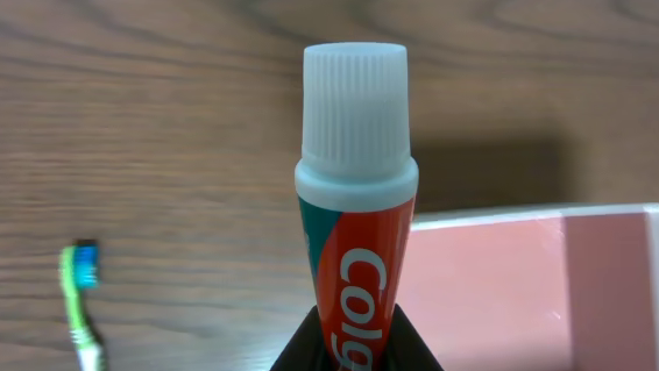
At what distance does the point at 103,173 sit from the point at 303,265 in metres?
0.159

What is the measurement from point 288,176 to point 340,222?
9.22 inches

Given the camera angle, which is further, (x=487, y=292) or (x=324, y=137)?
(x=487, y=292)

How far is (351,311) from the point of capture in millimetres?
66

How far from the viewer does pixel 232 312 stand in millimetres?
284

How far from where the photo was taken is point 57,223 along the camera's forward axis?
0.273 m

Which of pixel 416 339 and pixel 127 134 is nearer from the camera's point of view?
pixel 416 339

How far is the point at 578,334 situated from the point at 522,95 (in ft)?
0.669

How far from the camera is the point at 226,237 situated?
285 millimetres

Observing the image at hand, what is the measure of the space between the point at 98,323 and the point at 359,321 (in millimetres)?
278

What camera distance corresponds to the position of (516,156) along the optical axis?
31.3 cm

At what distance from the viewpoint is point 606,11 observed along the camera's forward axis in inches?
12.85

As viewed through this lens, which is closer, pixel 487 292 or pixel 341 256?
pixel 341 256

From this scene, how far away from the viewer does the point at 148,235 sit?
27.9 cm

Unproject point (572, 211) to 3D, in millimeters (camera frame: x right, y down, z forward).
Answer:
(150, 16, 225)

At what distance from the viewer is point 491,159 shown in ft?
1.017

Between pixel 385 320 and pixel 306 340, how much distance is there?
1.7 cm

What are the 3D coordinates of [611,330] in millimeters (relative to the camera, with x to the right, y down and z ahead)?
(205, 106, 261)

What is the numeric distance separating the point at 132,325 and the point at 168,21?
224 mm

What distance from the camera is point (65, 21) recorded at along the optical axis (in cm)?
27.8

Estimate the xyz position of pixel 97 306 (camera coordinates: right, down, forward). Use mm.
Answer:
(-165, 86, 274)
